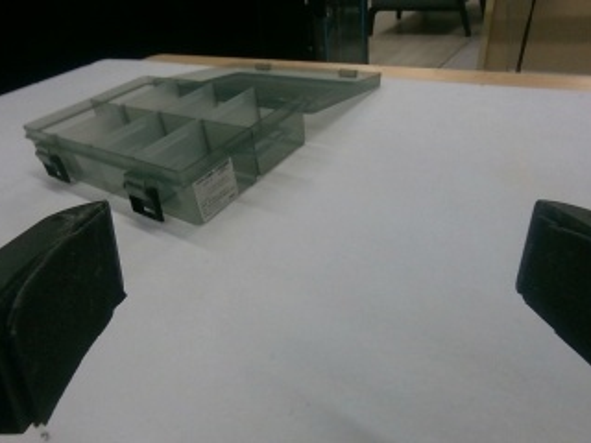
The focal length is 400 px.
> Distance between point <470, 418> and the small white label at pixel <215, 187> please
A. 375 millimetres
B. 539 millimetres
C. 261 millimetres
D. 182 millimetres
D
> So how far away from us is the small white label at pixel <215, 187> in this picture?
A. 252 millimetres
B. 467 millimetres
A
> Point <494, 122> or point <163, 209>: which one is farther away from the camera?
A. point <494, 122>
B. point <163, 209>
A
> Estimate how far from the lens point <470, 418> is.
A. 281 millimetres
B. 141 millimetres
B
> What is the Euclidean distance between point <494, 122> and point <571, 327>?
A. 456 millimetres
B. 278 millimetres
B
